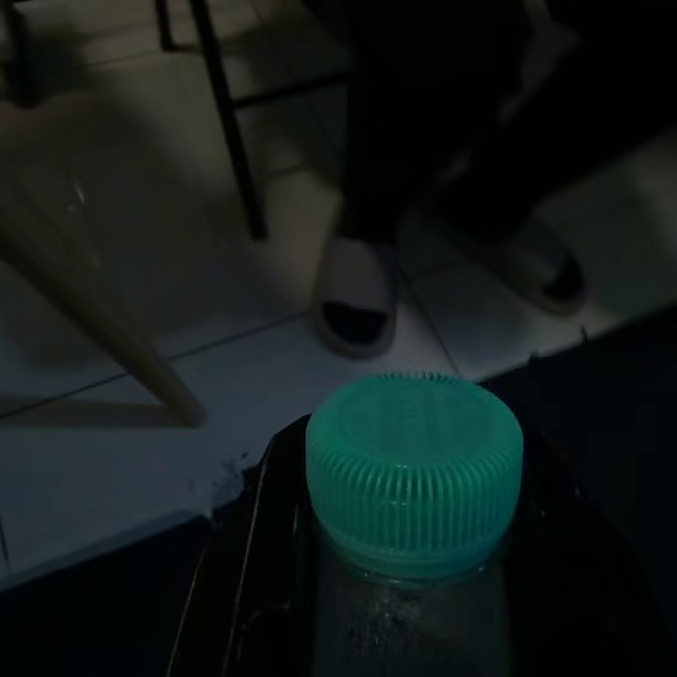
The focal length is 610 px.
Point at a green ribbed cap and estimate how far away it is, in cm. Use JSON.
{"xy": [415, 456], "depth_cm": 6.7}
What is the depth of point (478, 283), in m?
0.77
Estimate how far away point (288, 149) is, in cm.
84.7
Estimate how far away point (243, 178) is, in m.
0.73
